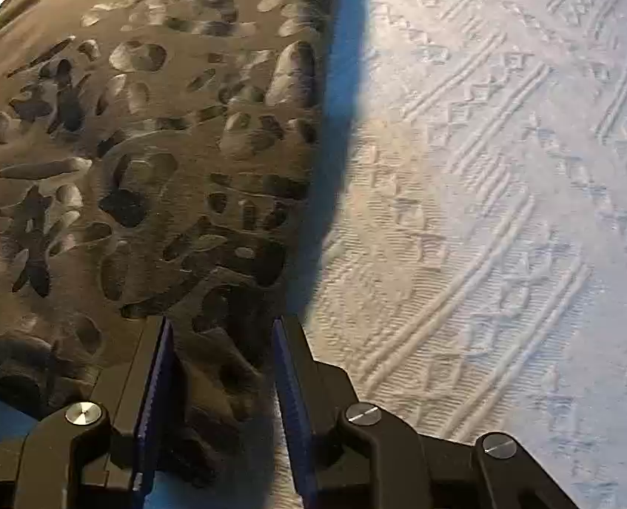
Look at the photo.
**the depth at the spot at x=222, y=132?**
about 15.9 centimeters

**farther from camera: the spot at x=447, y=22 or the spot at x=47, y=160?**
the spot at x=447, y=22

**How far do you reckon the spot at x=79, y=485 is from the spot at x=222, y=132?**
about 12.9 centimeters

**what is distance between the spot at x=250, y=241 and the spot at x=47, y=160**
about 9.1 centimeters

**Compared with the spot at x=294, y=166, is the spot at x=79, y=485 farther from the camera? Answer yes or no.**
no

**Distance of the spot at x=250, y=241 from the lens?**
about 14.1 centimeters

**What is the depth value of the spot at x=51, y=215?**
about 14.3 centimeters

